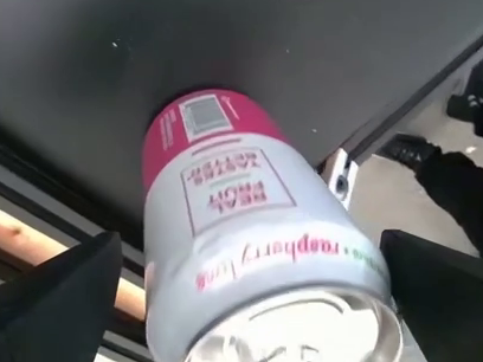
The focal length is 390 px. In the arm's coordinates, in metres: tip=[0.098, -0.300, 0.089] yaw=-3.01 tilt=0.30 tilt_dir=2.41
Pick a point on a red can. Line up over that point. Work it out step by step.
Red can: pixel (240, 243)
Spot straight below the gripper: (249, 248)
Gap right in the picture ~ -0.007 m
Gap up in the picture ~ 0.017 m
Picture right, in the arm's axes = (cos(yaw), sin(yaw)) = (cos(-3.01), sin(-3.01)) = (-0.991, -0.131)
Picture up, in the arm's axes = (-sin(yaw), cos(yaw)) = (0.131, -0.991)
Move = gap right * picture right + gap up * picture up = -0.007 * (-0.991, -0.131) + 0.017 * (0.131, -0.991) = (0.009, -0.016) m
New position = tip + move = (0.098, -0.300) + (0.009, -0.016) = (0.107, -0.316) m
Length of the move = sqrt(0.009**2 + (-0.016)**2) = 0.018 m
Lined up to begin with (within 0.02 m)? 0.018 < 0.02, so yes
